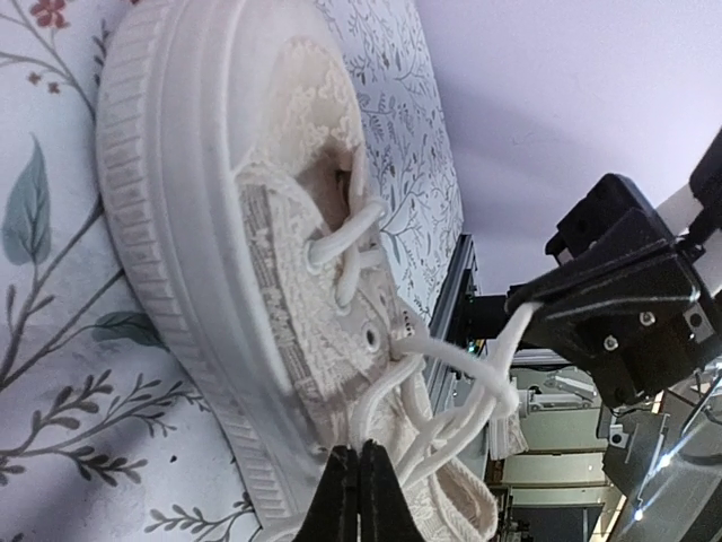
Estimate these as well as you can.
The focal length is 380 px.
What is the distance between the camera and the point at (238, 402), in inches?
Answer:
The camera is 4.1in from the point at (238, 402).
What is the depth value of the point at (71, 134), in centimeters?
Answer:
Maybe 8.0cm.
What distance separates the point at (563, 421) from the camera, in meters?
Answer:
Maybe 4.134m.
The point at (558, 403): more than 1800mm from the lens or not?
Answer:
no
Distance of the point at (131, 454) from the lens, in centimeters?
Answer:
I'd say 8.8cm.
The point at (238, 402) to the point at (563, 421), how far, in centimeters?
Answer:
Approximately 519.3cm.
